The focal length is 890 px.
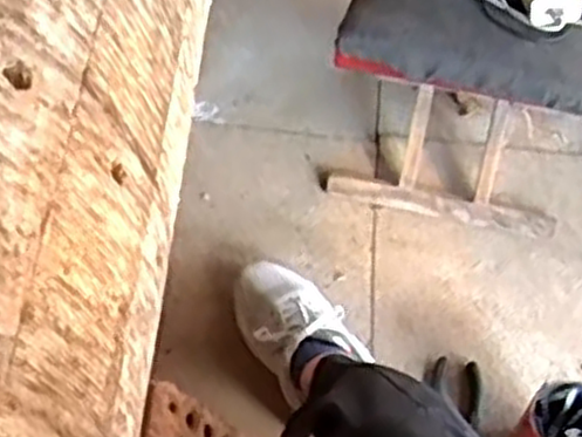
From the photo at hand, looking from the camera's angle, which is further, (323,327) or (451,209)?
(451,209)

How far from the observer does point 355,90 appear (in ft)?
4.245

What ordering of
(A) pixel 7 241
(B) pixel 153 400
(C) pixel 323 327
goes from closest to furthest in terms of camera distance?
1. (A) pixel 7 241
2. (B) pixel 153 400
3. (C) pixel 323 327

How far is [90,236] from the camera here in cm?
50.8

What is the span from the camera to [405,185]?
1.124m

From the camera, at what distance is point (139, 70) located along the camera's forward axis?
595mm

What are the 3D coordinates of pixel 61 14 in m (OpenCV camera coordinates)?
(-0.133, -0.118, 0.526)

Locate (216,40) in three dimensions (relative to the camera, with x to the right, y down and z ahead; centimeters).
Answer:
(-10.6, -25.3, 128.0)

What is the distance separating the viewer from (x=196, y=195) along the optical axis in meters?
1.162

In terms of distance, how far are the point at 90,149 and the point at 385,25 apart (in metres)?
0.487

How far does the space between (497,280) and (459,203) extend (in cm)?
11.1

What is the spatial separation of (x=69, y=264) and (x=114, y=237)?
53 mm

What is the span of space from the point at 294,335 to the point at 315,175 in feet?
0.952

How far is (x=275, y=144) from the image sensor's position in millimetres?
1219

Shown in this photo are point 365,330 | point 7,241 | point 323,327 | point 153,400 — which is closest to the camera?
point 7,241

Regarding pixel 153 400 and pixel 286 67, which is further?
pixel 286 67

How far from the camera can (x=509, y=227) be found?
3.656 ft

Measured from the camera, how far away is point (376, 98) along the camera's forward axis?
1.274 m

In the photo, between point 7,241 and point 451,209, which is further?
point 451,209

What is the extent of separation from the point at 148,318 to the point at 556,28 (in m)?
0.575

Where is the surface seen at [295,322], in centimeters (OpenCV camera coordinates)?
(0.5, 11.2, 96.1)

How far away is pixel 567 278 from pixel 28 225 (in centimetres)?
79.6

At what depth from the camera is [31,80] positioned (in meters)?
0.492
